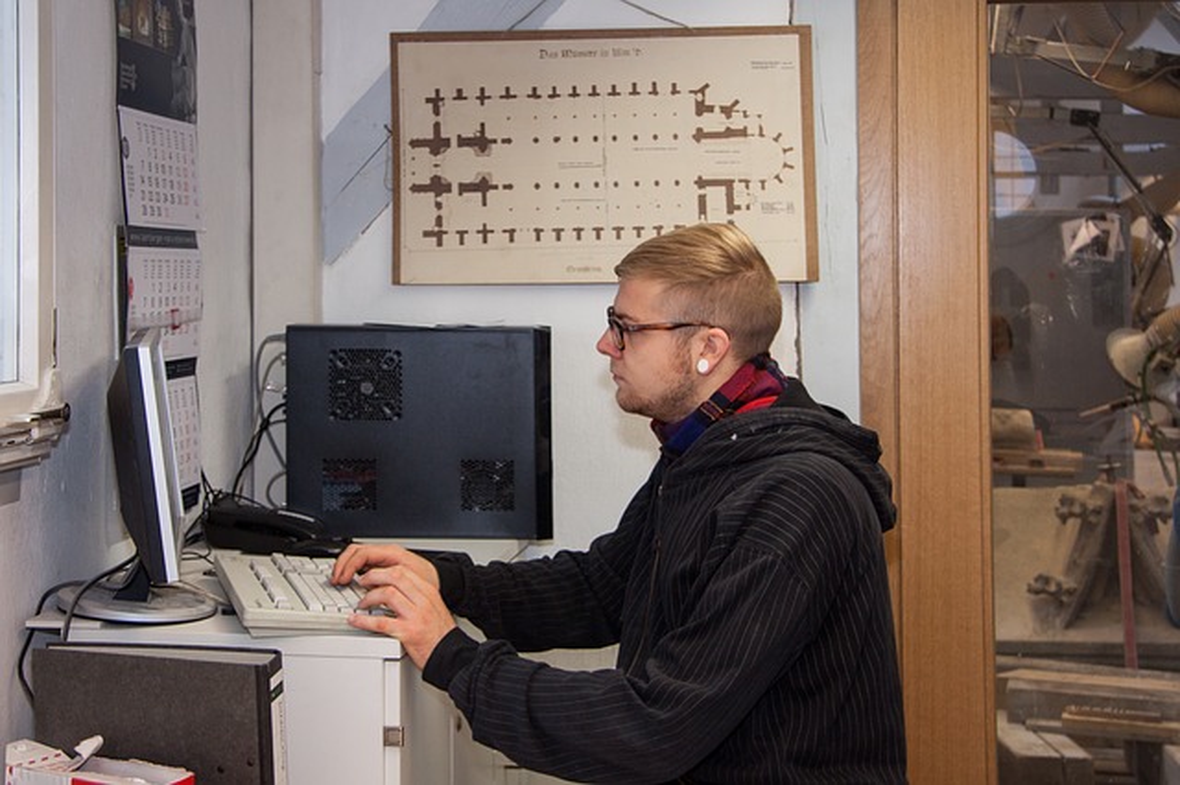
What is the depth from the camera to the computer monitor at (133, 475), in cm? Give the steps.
Opposite edges: (141, 331), (200, 620)
True span across the view: about 34.6 cm
Span in the image = sqrt((200 - 141)^2 + (620 - 331)^2) = 295 px
Focal length: about 1410 px
Depth = focal length * true span / span in the image = 1410 * 34.6 / 295 = 165.4 cm
